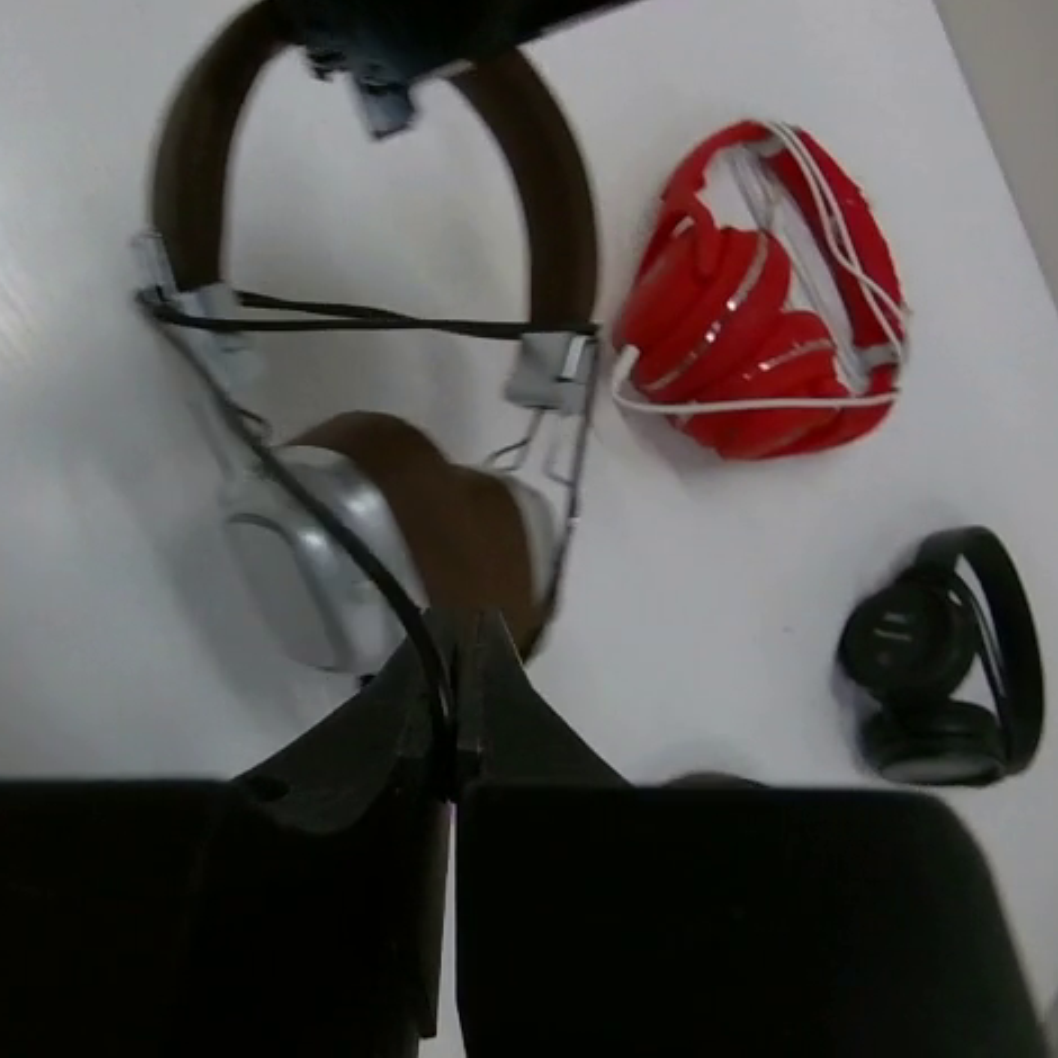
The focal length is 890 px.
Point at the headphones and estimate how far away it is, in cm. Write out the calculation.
Pixel: (910, 647)
Edges: (916, 559), (971, 785)
Span in the image = √((971 - 916)² + (785 - 559)²) = 233 px
True span ≈ 12.8 cm
Distance from the camera = focal length · true span / span in the image = 890 · 12.8 / 233 = 48.9 cm
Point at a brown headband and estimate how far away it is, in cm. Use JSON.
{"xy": [518, 111], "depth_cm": 27.3}
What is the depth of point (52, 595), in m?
0.317
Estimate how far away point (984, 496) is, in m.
0.579
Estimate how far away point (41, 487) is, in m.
0.317
